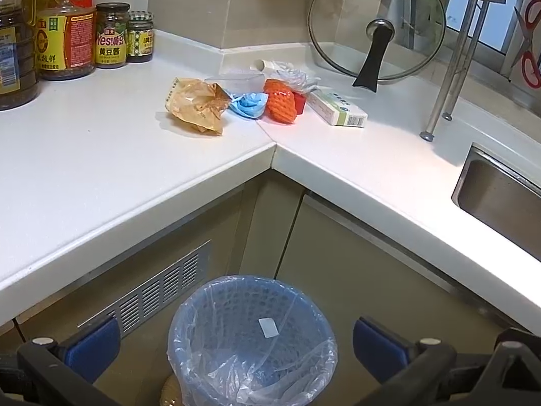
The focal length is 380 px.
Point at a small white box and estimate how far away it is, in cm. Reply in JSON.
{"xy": [337, 108], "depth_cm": 57.9}
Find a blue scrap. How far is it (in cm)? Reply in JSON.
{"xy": [248, 104], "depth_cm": 52.8}
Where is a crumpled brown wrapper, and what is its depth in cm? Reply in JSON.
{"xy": [196, 106], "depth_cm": 45.5}
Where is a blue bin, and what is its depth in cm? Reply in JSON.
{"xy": [252, 342], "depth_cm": 68.3}
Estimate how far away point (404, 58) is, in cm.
84.1
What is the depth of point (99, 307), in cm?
40.6
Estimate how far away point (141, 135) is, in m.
0.460
